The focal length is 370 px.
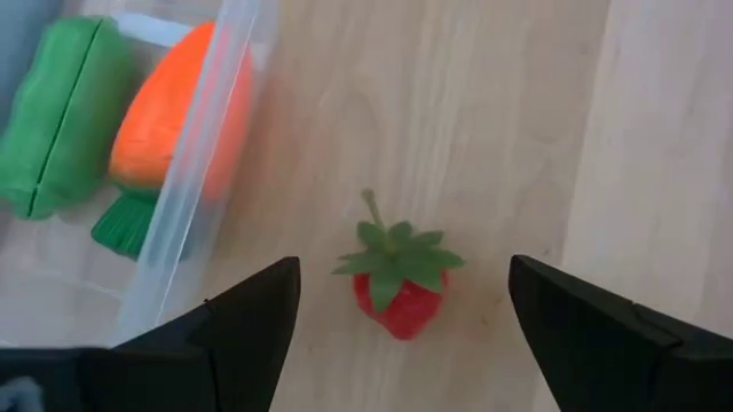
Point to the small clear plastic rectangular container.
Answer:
[192,172]

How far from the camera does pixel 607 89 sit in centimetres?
14.2

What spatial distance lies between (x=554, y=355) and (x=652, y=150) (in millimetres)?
99

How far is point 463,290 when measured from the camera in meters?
0.141

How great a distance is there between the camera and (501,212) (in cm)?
14.2

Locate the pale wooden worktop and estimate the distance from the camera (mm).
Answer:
(481, 104), 148 mm

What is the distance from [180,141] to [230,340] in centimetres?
6.3

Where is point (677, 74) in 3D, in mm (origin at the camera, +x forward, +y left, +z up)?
(139, -117, 50)

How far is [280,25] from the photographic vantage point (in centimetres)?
16.5

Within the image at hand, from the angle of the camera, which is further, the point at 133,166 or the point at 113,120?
the point at 113,120

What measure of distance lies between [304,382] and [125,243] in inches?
3.25

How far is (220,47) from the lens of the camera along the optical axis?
4.25 inches

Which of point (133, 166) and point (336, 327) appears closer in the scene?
point (133, 166)

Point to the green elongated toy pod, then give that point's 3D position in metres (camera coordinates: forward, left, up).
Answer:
[52, 109], at (0.140, 0.120, 0.038)

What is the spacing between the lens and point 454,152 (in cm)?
14.7

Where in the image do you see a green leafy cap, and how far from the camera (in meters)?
(400,278), 0.114 meters

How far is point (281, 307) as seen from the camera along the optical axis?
8.8 cm

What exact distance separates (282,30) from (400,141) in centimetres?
7.4

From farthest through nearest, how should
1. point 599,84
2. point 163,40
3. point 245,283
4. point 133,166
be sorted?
point 163,40
point 599,84
point 133,166
point 245,283

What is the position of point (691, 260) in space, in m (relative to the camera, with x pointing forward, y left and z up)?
(0.131, -0.115, -0.019)

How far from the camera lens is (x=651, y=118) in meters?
0.138
